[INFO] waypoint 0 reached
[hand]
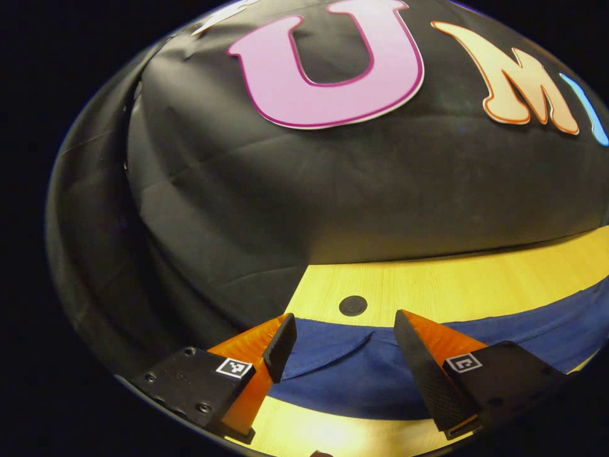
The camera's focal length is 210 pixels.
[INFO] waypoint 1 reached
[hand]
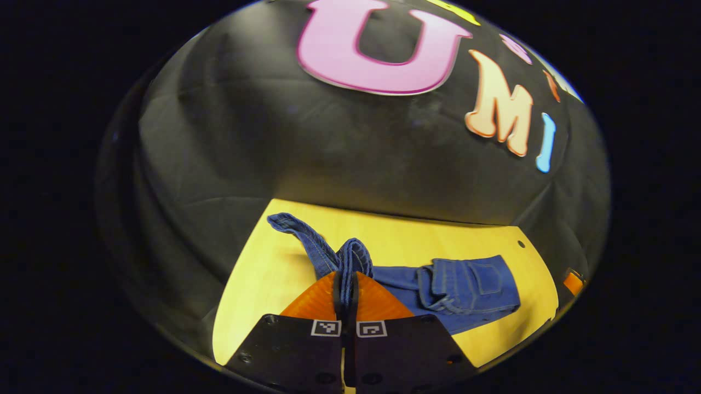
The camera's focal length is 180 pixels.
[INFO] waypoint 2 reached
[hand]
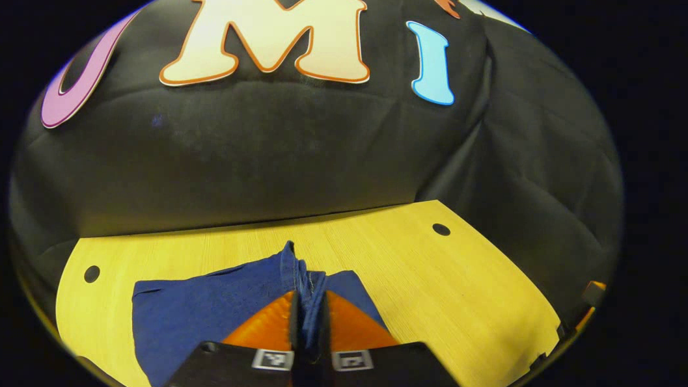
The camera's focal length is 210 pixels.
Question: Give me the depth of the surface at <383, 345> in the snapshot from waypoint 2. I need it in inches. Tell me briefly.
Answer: Around 2.5 inches.

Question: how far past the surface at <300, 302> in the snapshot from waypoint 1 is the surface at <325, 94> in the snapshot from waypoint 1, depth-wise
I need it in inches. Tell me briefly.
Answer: by 6.7 inches

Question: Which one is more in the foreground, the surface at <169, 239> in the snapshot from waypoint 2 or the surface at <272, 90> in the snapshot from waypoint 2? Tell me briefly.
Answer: That's the surface at <272, 90> in the snapshot from waypoint 2.

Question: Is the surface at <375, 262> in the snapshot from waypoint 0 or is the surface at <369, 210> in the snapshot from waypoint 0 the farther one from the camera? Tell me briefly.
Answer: The surface at <375, 262> in the snapshot from waypoint 0 lies farther out.

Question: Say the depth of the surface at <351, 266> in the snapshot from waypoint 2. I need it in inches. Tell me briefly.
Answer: 13.0 inches or so.

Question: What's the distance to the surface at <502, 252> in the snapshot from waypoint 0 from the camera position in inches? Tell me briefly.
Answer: It's roughly 9.0 inches from the lens.

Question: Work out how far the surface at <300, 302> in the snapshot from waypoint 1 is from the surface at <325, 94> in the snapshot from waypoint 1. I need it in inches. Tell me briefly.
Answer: roughly 12.8 inches

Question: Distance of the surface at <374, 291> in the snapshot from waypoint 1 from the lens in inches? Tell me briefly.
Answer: I'd say 3.8 inches.

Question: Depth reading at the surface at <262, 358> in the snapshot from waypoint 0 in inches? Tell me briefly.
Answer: 3.2 inches or so.

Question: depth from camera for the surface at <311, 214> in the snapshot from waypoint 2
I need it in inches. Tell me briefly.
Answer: I'd say 17.2 inches.

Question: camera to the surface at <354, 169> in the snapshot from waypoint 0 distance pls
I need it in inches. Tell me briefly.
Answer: Around 9.5 inches.

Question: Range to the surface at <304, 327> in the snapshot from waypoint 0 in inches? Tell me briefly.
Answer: Maybe 10.9 inches.

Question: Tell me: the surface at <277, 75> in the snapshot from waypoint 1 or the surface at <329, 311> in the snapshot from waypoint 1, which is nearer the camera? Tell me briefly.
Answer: The surface at <329, 311> in the snapshot from waypoint 1 is in front.

